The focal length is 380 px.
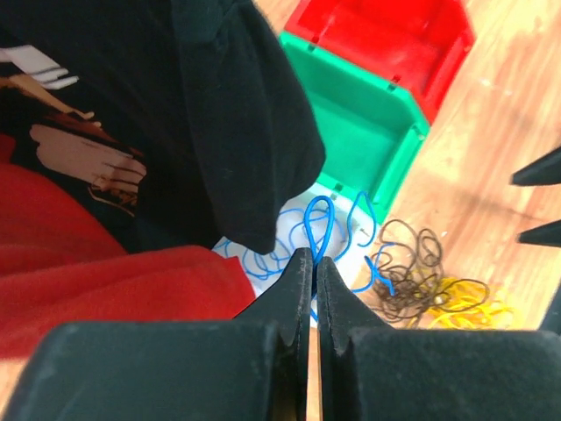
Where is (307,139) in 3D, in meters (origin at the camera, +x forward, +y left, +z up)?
(0.225, -0.016, 0.042)

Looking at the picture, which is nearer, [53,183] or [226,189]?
[226,189]

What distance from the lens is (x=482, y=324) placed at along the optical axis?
1.187 feet

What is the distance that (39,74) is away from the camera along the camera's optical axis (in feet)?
0.752

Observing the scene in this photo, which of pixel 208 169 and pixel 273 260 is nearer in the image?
pixel 208 169

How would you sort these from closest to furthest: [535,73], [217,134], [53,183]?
[217,134] → [53,183] → [535,73]

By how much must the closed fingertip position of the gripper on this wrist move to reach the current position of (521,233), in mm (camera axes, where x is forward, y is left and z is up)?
(100, -155, 4)

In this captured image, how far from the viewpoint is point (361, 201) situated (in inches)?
13.88

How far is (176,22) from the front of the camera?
9.6 centimetres

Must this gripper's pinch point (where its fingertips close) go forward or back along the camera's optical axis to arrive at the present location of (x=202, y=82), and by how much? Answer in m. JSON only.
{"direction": "back", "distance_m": 0.036}

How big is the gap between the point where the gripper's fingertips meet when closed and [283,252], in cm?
27.0

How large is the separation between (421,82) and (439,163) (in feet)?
0.320

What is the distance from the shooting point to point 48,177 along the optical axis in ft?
1.339

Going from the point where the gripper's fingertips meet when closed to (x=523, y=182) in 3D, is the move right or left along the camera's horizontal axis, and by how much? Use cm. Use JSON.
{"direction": "right", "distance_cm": 17.1}

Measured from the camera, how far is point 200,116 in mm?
127

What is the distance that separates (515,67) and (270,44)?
16.75 inches

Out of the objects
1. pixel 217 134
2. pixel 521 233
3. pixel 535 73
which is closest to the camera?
pixel 217 134

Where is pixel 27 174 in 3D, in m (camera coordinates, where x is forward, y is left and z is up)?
(0.376, 0.236, 0.034)

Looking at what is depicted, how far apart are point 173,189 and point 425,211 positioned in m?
0.267

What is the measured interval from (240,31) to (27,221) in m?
0.270

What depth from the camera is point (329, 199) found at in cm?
32.8

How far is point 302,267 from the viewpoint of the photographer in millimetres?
122

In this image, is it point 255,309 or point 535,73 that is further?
point 535,73

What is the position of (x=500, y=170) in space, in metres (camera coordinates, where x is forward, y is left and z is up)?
(0.411, -0.253, 0.046)

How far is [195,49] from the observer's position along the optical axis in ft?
0.334

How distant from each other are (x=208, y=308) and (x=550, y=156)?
251 mm

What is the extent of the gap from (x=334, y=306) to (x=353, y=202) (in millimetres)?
263
